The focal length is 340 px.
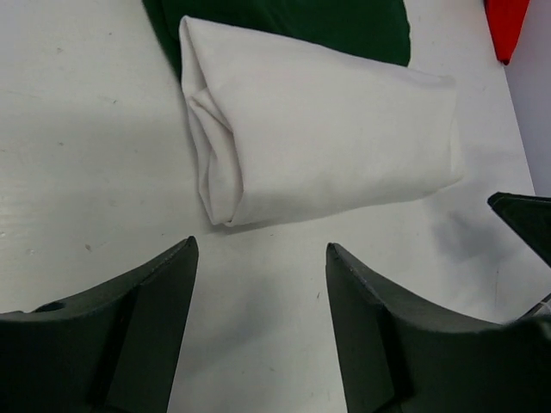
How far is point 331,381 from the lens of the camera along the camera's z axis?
232mm

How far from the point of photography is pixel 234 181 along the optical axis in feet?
0.578

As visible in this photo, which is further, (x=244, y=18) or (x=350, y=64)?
(x=350, y=64)

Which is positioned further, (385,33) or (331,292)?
(385,33)

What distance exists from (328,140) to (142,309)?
0.150m

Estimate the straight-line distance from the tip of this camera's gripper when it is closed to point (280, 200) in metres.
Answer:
0.044

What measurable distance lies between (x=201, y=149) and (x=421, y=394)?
0.163m

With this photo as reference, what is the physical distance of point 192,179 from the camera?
0.646 feet

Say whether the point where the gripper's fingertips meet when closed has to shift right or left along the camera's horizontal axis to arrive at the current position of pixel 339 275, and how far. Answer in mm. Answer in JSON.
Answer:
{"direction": "right", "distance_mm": 29}

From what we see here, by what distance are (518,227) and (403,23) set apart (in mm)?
221

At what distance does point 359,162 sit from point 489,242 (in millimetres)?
312

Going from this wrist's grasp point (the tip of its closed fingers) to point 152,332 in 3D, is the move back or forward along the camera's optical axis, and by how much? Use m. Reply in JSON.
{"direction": "back", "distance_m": 0.052}

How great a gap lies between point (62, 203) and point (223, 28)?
0.127 meters

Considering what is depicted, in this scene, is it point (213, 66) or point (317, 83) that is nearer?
point (213, 66)

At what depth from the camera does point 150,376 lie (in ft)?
0.316

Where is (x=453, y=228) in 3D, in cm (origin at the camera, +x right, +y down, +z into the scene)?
(20.2, 2.2, 37.7)

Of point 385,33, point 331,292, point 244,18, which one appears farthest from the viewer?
point 385,33

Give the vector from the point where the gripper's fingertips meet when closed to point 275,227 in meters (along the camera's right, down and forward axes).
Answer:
(0.006, -0.005, 0.077)

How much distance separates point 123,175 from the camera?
0.174 meters

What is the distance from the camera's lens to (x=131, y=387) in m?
0.084

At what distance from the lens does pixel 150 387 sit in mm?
96

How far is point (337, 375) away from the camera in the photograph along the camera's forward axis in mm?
237

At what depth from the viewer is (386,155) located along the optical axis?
240mm

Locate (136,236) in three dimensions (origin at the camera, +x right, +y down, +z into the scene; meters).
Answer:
(-0.071, 0.014, 0.172)

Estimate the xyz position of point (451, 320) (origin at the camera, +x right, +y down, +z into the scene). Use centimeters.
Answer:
(3.6, 2.2, 6.7)

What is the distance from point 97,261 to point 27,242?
0.029 meters

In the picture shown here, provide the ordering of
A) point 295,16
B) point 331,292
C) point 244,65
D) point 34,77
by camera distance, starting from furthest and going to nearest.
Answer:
point 295,16 > point 244,65 > point 34,77 > point 331,292
